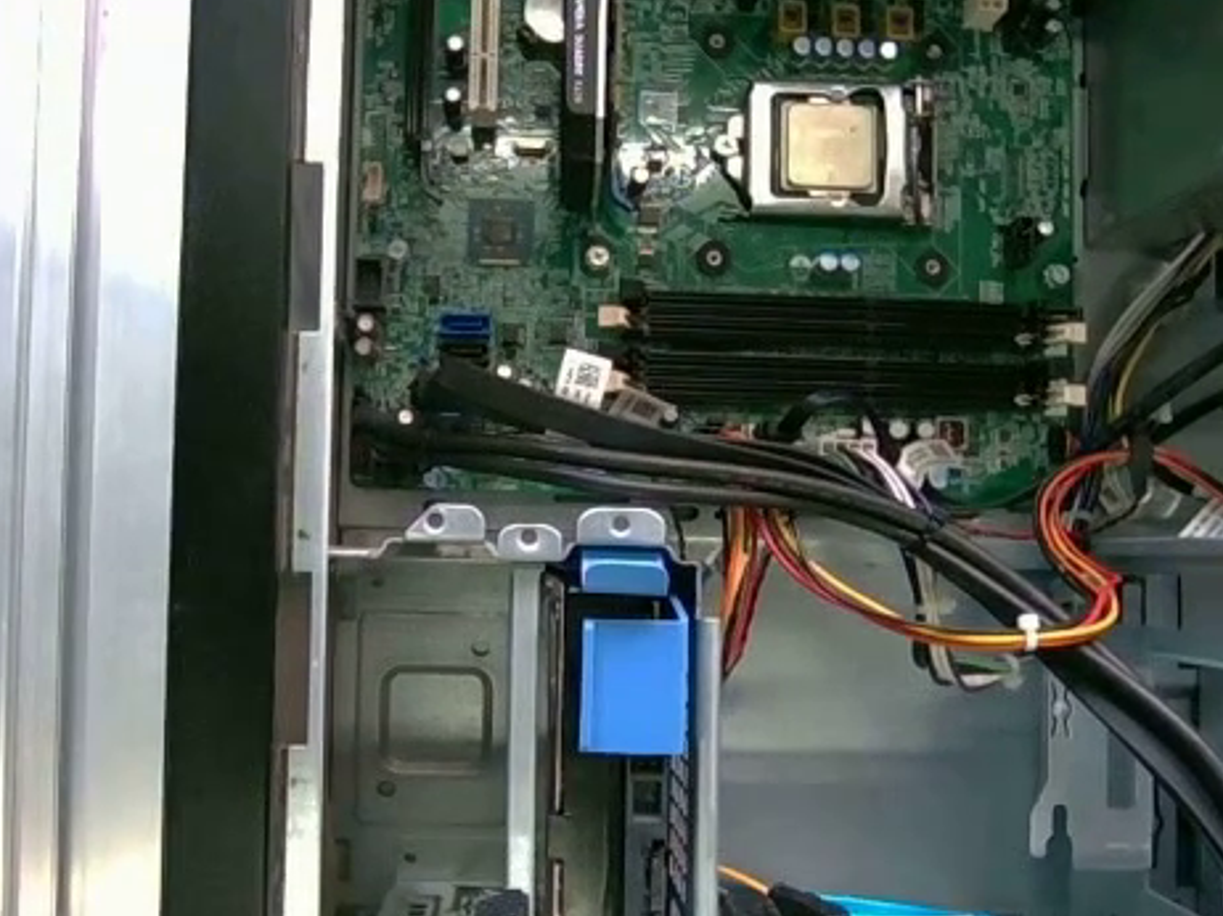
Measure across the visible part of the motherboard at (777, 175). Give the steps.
Real size ~ 24.8 cm
Endpoints: (359, 159), (1075, 187)
Size in the image = sqrt((1075 - 359)**2 + (187 - 159)**2) = 717 px
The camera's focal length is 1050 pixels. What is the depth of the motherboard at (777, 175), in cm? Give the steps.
Distance = focal length * real size / size in the image = 1050 * 24.8 / 717 = 36.3 cm
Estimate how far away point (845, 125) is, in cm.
35.4
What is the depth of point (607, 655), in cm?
20.6
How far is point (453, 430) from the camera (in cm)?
31.0
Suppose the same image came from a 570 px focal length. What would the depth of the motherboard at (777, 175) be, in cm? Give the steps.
Distance = focal length * real size / size in the image = 570 * 24.8 / 717 = 19.7 cm
